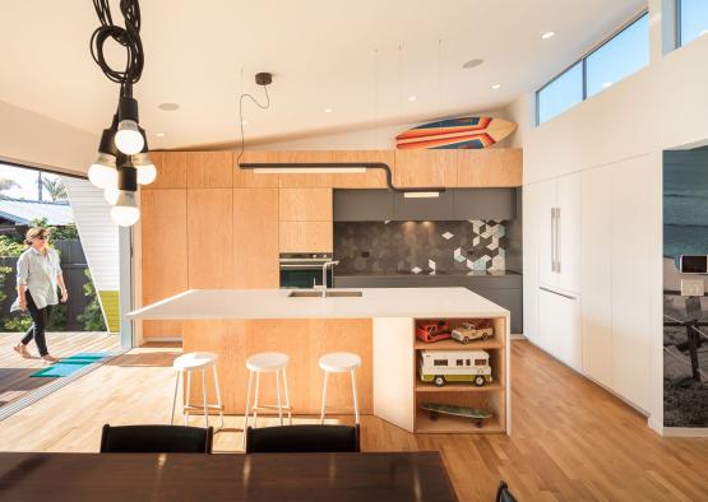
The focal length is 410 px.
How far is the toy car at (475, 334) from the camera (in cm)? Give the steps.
Edges: (450, 332), (494, 332)
Actual size: about 31.2 cm
Size in the image = 494 - 450 = 44 px
Distance = focal length * actual size / size in the image = 410 * 31.2 / 44 = 290.7 cm
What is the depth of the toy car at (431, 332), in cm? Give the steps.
Edges: (415, 331), (450, 331)
Actual size: about 25.9 cm
Size in the image = 450 - 415 = 35 px
Distance = focal length * actual size / size in the image = 410 * 25.9 / 35 = 303.4 cm
